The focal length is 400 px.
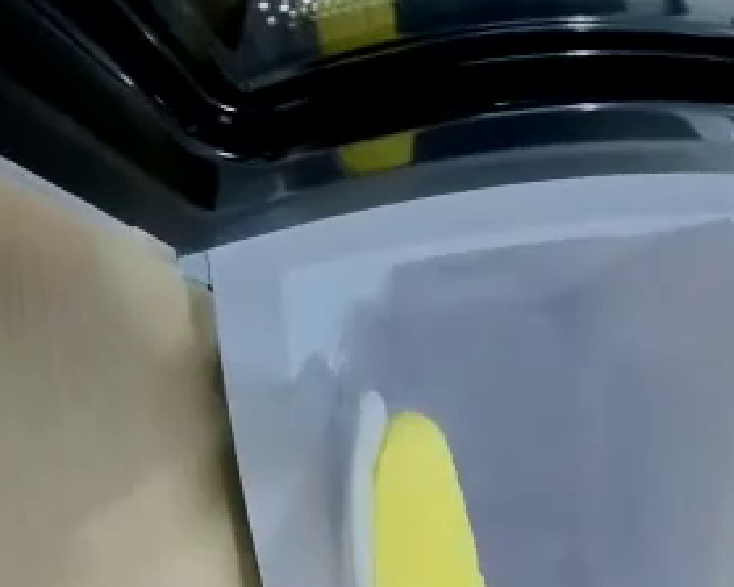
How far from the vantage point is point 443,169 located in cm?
11.4

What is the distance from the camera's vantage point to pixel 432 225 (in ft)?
0.429

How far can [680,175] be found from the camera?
0.372ft

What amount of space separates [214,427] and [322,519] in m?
0.056

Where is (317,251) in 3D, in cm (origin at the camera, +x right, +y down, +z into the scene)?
(-1.8, -1.5, 14.6)

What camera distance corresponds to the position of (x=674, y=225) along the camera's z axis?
0.451 ft

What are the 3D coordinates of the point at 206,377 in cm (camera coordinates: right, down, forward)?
(-5.9, 2.9, 13.6)

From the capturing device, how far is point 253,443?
14.0 cm

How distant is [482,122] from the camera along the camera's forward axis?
99 millimetres

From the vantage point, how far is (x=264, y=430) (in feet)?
0.464

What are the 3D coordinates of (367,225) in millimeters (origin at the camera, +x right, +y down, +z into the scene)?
(0, -22, 133)

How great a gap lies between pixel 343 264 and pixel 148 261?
0.066 m

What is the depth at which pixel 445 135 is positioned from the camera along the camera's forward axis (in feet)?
0.338

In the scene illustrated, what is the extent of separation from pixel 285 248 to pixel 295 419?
0.065 metres

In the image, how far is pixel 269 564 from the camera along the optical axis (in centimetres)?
13.2
